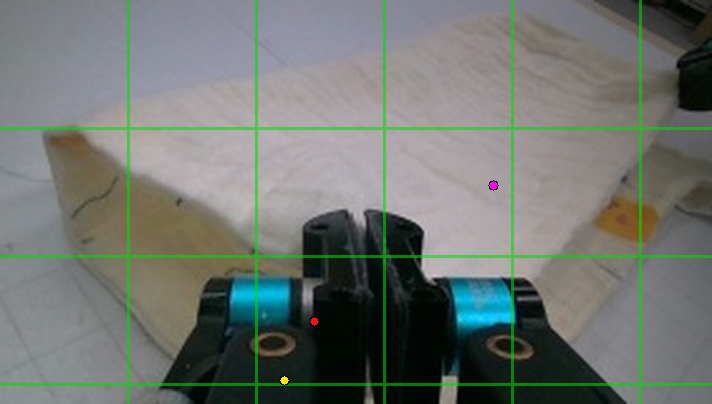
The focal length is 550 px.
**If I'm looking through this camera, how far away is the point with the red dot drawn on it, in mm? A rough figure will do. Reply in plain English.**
77 mm.

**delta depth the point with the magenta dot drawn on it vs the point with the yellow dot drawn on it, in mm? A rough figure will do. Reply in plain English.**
163 mm more distance.

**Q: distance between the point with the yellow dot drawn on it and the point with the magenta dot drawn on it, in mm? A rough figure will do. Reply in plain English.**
Just about 176 mm.

